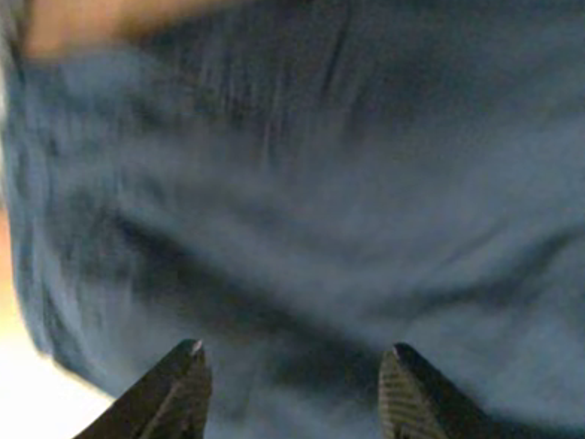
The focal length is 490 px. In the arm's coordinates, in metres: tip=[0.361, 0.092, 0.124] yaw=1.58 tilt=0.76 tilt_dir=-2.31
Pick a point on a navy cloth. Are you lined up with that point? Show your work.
Navy cloth: pixel (432, 154)
Spot straight below the gripper: (473, 286)
Offset right in the image ~ -0.016 m
Offset up in the image ~ 0.057 m
Image right, in the arm's axes = (cos(yaw), sin(yaw)) = (cos(1.58), sin(1.58)) = (-0.009, 1.000)
Image up, in the arm's axes = (-sin(yaw), cos(yaw)) = (-1.000, -0.009)
Move = offset right * image right + offset up * image up = -0.016 * (-0.009, 1.000) + 0.057 * (-1.000, -0.009) = (-0.057, -0.017) m
Target = tip + move = (0.361, 0.092) + (-0.057, -0.017) = (0.304, 0.075) m
Length of the move = sqrt((-0.057)**2 + (-0.017)**2) = 0.059 m
Lined up (within 0.02 m)? 0.059 >= 0.02, so no
